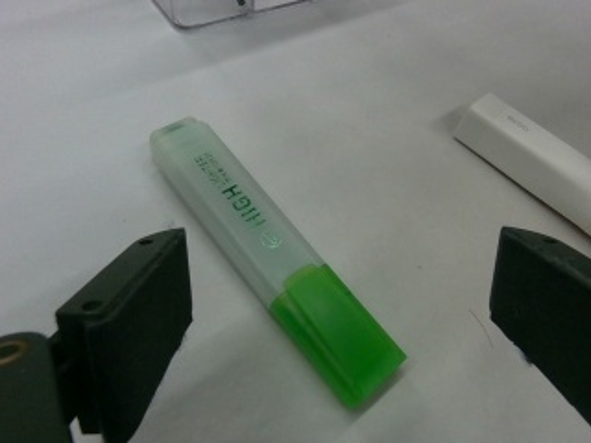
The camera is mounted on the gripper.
Between the white stick at <566, 174> and the green highlighter at <276, 268>, which is further from where the shot was taken?
Answer:
the white stick
Between the spot at <455, 67> and the spot at <180, 279>, which is further from where the shot was taken?
Answer:
the spot at <455, 67>
Between the spot at <294, 399> and the spot at <510, 131>, which is further from where the shot was taken?
Answer:
the spot at <510, 131>
Between the spot at <117, 45> and the spot at <128, 347>, which is further from where the shot was taken?
Answer:
the spot at <117, 45>
Given 43 cm, is the spot at <276, 52> nearer the camera than that?
Answer:
yes
How far is the green highlighter at <276, 268> from the white stick at <566, 174>? Round it.
Answer:
13 cm
